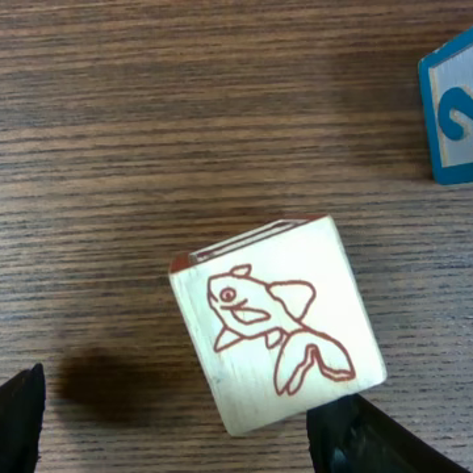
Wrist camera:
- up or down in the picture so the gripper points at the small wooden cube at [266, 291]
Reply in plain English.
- Should be up.
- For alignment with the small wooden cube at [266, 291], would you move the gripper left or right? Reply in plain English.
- Right, I think.
